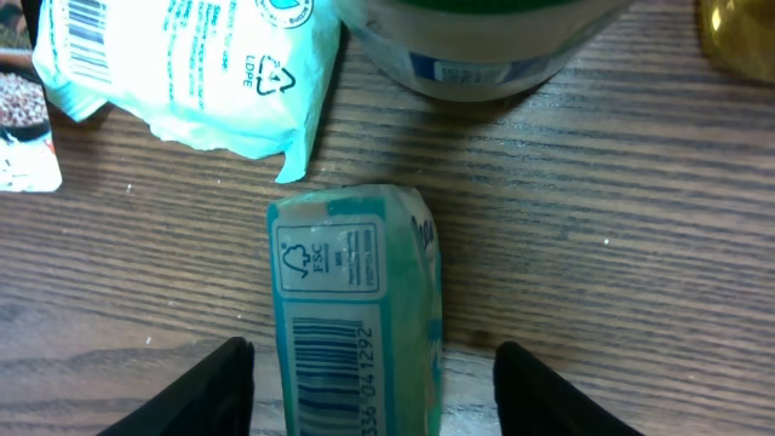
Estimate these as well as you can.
<question>If the wrist rolled 180 degrees so the camera is upside down, would the green-lidded jar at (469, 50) show up to the left or right of the barcode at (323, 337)?</question>
<answer>left</answer>
<question>To crop this photo so the Kleenex pack at (211, 66) stays in but the small teal pack at (354, 237) is cut off, which side should I trim from, right or left?</question>
<answer>right</answer>
<question>Once the picture is rotated 180 degrees, which would have the larger top-origin y pixel value, the small teal pack at (354, 237) or the green-lidded jar?</question>
<answer>the green-lidded jar</answer>
<question>To move the yellow bottle at (755, 35) farther from the frame's centre, would a right or left pan of the camera help?</question>
<answer>left</answer>
<question>If a depth cutoff kept only the closer of the green-lidded jar and the Kleenex pack at (211, 66), would the green-lidded jar be kept?</question>
<answer>yes</answer>
<question>Which half of the photo would you search to find the yellow bottle at (755, 35), left or right?</question>
<answer>right</answer>
